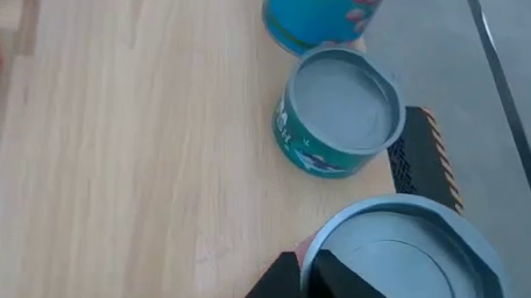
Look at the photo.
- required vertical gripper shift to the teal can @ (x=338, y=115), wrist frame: Up 3.1 centimeters.
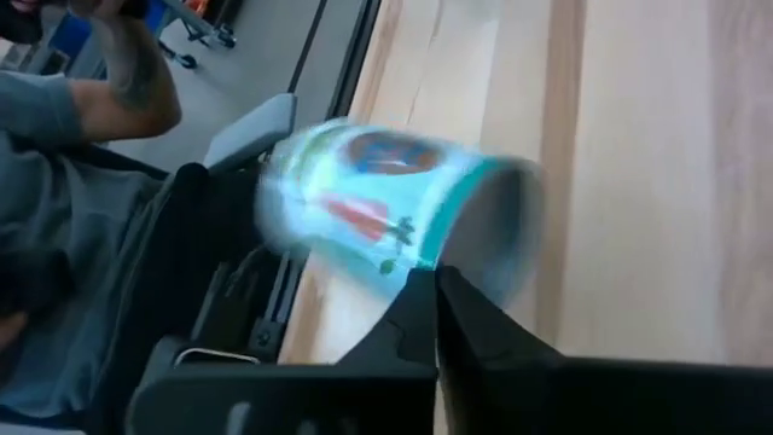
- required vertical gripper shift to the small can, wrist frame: Up 2.1 centimeters.
